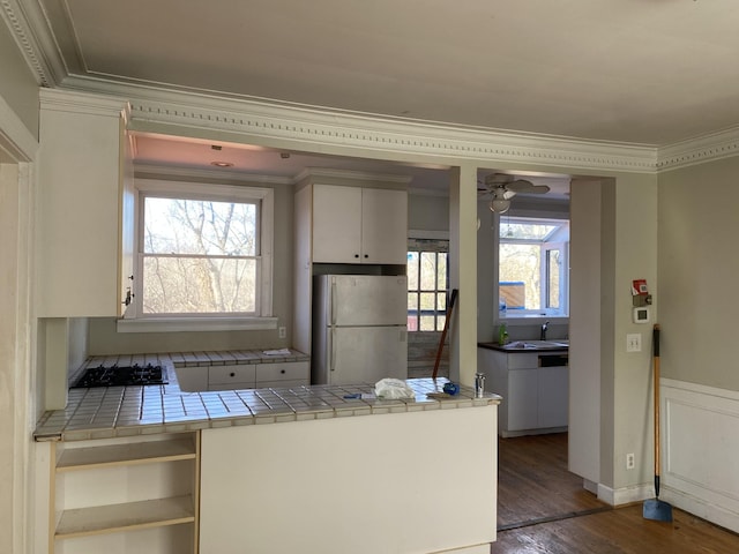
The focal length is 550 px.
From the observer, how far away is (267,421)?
8.18 feet

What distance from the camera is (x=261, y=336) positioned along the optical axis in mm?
4891

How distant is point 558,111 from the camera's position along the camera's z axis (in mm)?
2938

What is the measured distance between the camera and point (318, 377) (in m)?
4.59

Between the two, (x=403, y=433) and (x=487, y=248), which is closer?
(x=403, y=433)

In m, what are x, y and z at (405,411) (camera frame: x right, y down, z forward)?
(0.18, 0.68, 2.78)

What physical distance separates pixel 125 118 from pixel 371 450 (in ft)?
6.25

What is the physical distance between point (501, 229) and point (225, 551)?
4.49m

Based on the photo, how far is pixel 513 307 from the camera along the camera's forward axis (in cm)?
609

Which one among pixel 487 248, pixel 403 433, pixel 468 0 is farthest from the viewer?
pixel 487 248

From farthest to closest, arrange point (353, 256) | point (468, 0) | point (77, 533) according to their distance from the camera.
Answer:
point (353, 256) → point (77, 533) → point (468, 0)

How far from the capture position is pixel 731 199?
3367 mm

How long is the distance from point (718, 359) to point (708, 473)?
0.74 m

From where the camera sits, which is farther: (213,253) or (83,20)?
(213,253)

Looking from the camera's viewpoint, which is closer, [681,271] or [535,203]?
[681,271]

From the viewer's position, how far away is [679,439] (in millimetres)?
3684

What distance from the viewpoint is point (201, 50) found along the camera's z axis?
221 cm

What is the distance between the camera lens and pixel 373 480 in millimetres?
2711

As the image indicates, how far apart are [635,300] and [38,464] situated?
3.57 m

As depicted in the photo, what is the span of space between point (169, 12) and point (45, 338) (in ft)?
4.80

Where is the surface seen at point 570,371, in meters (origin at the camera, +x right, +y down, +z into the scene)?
(1.51, 0.71, 4.11)

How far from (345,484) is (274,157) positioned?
97.5 inches

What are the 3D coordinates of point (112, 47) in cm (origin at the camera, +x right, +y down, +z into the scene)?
(-103, -92, 220)
